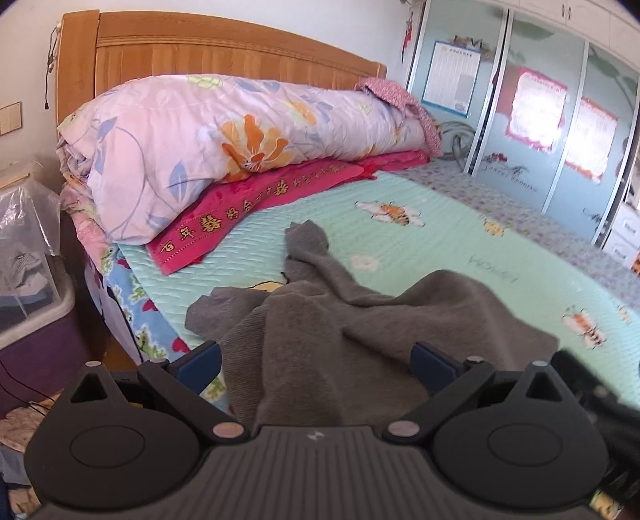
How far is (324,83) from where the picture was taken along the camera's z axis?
3.959ft

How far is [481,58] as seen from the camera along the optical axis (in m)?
1.633

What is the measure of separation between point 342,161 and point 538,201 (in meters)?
1.983

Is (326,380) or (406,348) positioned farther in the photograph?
(406,348)

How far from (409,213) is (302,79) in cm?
82.8

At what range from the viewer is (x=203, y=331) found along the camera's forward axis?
0.962 ft

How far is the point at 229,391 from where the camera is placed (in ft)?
0.839

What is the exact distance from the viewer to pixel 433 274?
1.188 feet

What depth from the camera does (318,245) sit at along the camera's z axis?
444 millimetres

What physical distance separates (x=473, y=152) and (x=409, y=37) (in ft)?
3.521

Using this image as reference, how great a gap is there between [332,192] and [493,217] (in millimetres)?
632

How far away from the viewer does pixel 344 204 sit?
70.2 centimetres

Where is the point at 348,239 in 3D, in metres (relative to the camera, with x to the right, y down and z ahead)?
(0.066, -0.061, 0.566)

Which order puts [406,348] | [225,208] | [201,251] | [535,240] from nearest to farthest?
[406,348] → [201,251] → [225,208] → [535,240]

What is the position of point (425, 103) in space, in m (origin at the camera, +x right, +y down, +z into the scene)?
(0.947, -1.434, 2.122)

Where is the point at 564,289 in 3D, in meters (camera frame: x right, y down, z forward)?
(0.657, 0.049, 0.572)

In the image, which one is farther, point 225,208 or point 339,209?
point 339,209

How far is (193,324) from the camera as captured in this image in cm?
29.7

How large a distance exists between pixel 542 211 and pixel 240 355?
2551 millimetres

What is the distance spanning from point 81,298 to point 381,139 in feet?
3.590

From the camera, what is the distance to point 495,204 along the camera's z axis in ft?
3.558

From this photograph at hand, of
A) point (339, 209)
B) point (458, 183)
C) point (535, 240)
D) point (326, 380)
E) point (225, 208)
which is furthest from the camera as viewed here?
point (458, 183)
